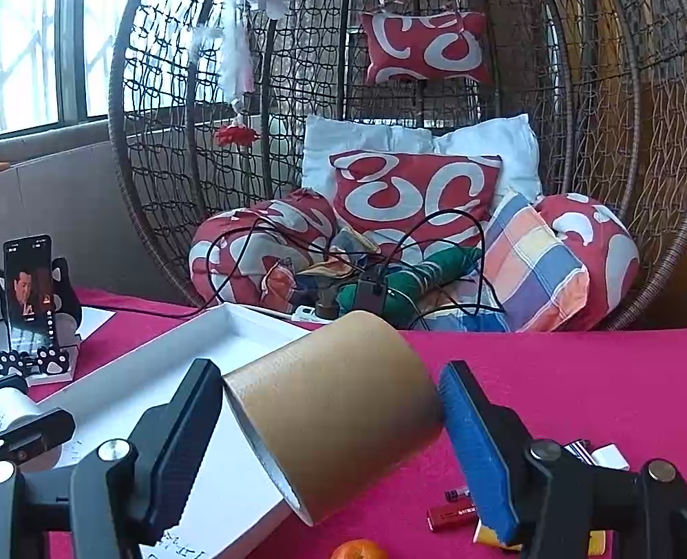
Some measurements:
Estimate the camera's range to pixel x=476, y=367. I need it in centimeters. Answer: 44.7 cm
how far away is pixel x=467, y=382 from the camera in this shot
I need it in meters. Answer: 0.097 m
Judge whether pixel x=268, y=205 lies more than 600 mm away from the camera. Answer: Yes
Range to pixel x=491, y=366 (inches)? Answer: 17.4 in
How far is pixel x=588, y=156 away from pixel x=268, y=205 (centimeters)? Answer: 65.8 cm
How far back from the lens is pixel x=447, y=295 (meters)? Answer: 0.680 m
